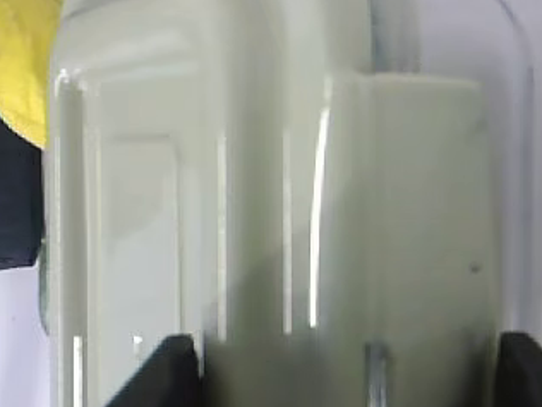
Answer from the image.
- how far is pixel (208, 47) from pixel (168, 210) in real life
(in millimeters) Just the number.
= 29
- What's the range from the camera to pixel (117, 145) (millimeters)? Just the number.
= 146
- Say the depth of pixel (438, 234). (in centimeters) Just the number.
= 10.0
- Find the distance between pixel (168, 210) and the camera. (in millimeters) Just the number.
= 131
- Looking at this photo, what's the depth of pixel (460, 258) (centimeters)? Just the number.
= 10.2
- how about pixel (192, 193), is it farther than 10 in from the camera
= no
